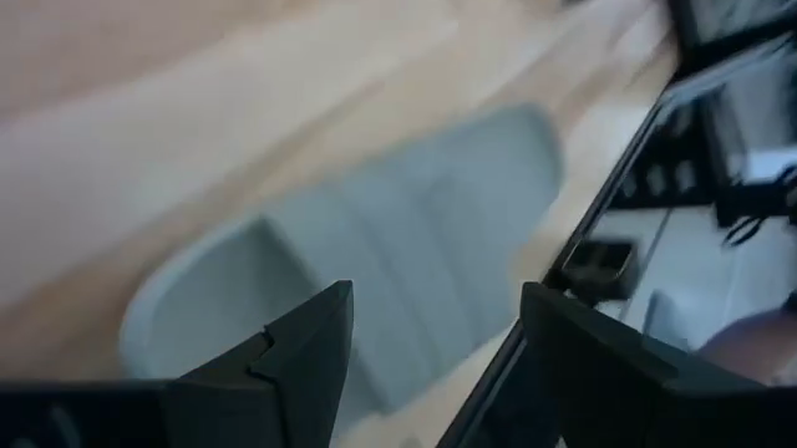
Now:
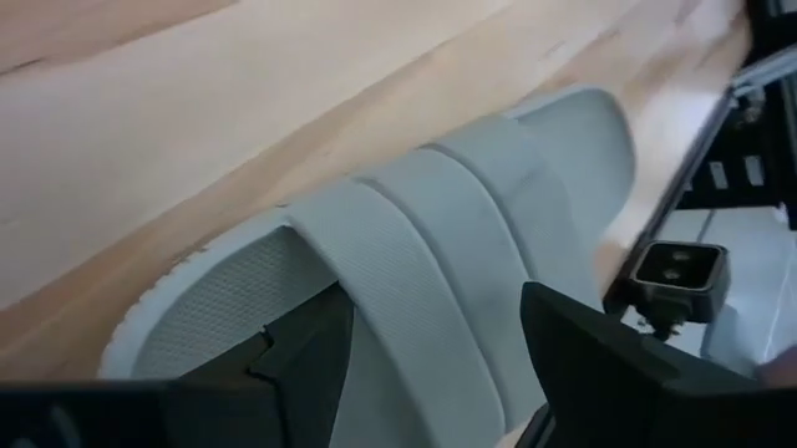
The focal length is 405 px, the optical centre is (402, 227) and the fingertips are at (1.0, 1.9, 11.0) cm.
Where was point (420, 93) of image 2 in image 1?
[378, 107]
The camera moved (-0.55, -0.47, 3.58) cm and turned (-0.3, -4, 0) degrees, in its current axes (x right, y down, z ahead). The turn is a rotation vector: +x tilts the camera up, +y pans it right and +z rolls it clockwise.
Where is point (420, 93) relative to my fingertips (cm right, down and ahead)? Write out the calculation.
Match in image 1: (378, 107)
Lens distortion: small
With the camera's turn undone = (378, 107) rotated by (0.3, 4, 0) degrees = (406, 105)
Disparity in x = 406 - 420 = -14 px
Pixels from centre = 406 - 402 = 4 px
Depth = (focal length * move right - pixels from centre * move ahead) / disparity = (405 * (-0.55) - 4 * 3.58) / (-14) = (-222.75 - 14.32) / (-14) = -237.07 / (-14) = 16.9 cm
Right of the camera = (x - centre x) * depth / focal length = (420 - 402) * 16.9 / 405 = 0.8 cm
Down from the camera = (y - centre y) * depth / focal length = (93 - 227) * 16.9 / 405 = -5.6 cm
From the fingertips = (right, down, depth) - fingertips = (0.8, -5.6, 16.9) - (1.0, 1.9, 11.0) = (-0.2, -7.5, 5.9) cm
If I closed now, would that point be between the fingertips? no
